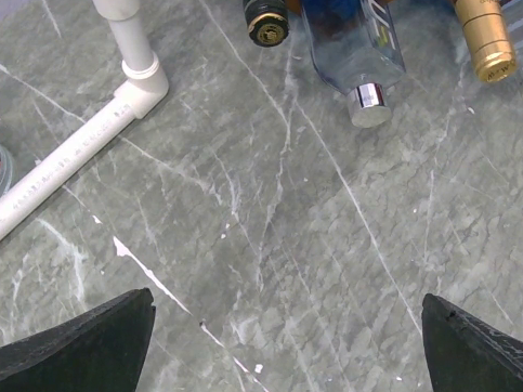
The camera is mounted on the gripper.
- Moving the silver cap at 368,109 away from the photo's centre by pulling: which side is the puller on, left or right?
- right
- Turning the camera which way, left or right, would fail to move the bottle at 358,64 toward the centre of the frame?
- left
